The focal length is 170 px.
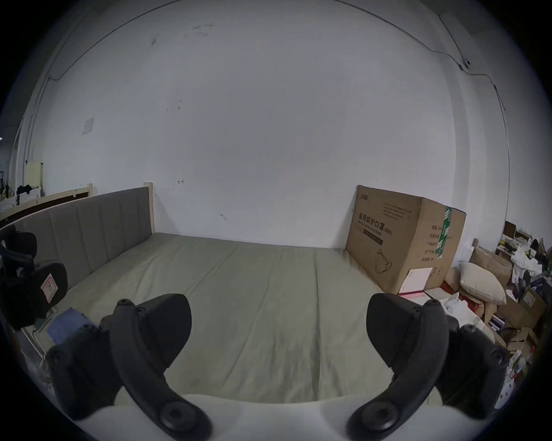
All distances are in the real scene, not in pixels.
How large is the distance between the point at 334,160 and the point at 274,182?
43.0 cm

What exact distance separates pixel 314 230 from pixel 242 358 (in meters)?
0.93

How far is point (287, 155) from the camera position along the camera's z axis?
3.301 ft

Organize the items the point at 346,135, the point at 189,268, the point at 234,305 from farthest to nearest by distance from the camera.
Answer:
the point at 346,135 > the point at 189,268 > the point at 234,305

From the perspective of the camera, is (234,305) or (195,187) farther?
(195,187)

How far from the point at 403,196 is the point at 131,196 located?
4.969ft

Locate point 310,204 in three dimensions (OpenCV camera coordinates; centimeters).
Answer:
(23.1, -10.7, 109.6)

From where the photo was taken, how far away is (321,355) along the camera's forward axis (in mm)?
359

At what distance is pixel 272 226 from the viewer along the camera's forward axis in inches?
44.26

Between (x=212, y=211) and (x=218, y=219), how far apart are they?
0.07 meters

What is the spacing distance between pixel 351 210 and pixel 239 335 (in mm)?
1045

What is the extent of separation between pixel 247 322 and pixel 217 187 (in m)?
0.85

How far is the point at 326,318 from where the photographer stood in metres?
0.51

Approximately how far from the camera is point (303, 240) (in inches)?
45.62

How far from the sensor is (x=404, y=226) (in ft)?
2.03

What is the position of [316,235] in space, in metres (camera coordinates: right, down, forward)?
(0.290, 0.105, 1.154)

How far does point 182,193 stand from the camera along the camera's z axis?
1037 mm

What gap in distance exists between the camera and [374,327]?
0.07 metres

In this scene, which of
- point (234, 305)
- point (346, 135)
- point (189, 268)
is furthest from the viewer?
point (346, 135)

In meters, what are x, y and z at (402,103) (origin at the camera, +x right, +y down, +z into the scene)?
(1.043, -0.967, 0.866)

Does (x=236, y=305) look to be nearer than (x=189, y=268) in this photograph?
Yes

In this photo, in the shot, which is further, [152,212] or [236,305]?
[152,212]

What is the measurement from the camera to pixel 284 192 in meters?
1.07
